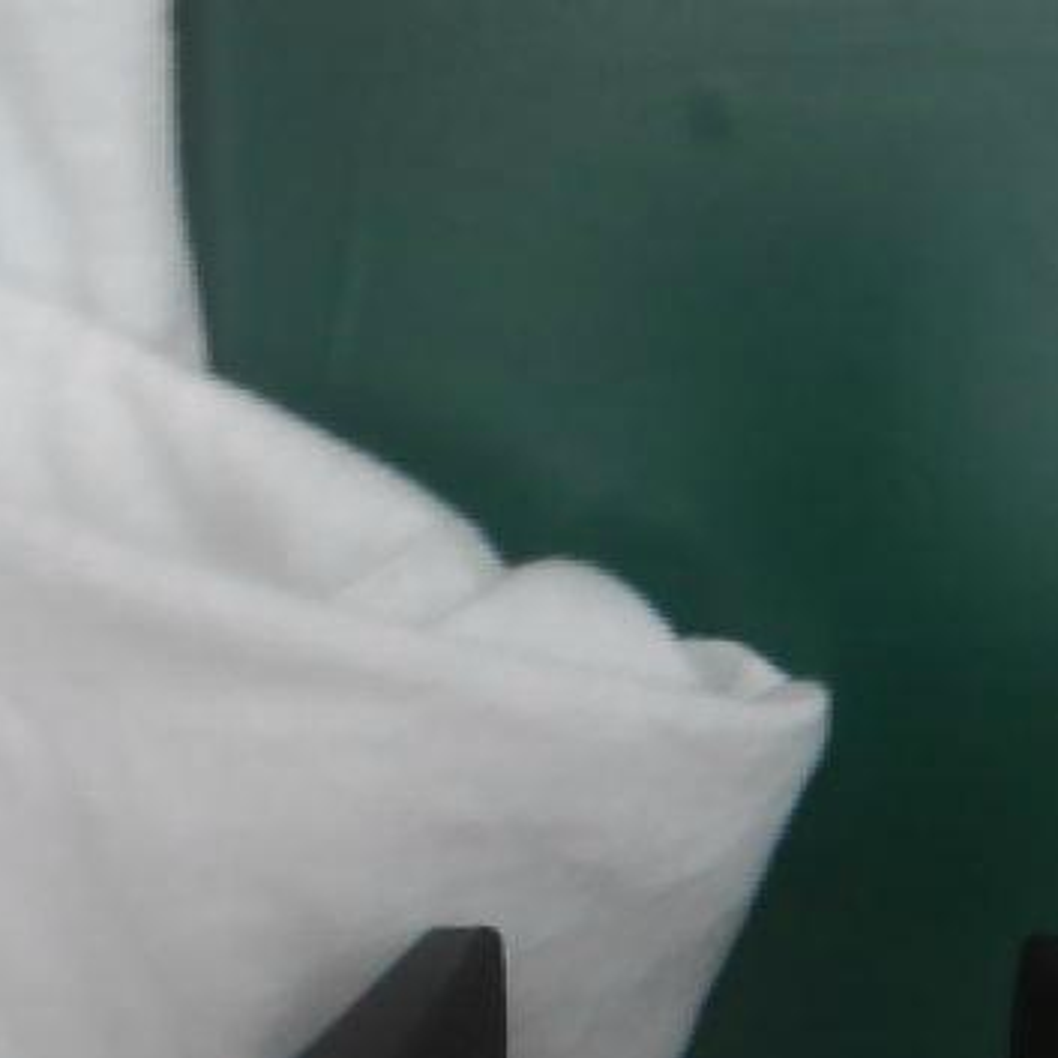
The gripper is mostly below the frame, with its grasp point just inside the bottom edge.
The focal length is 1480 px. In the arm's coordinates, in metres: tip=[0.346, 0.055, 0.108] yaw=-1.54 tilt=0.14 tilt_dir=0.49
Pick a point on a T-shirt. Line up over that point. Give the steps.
T-shirt: at (238, 813)
Where the gripper would land: (772, 888)
Error right in the picture ≈ -0.051 m
Error up in the picture ≈ 0.010 m
Picture right, in the arm's axes = (cos(yaw), sin(yaw)) = (cos(-1.54), sin(-1.54)) = (0.031, -1.000)
Picture up, in the arm's axes = (-sin(yaw), cos(yaw)) = (1.000, 0.031)
Move = error right × picture right + error up × picture up = -0.051 × (0.031, -1.000) + 0.010 × (1.000, 0.031) = (0.008, 0.051) m
Target = tip + move = (0.346, 0.055) + (0.008, 0.051) = (0.354, 0.106) m
Length of the move = √(0.008² + 0.051²) = 0.052 m
Already lined up (within 0.02 m)? 0.052 ≥ 0.02, so no
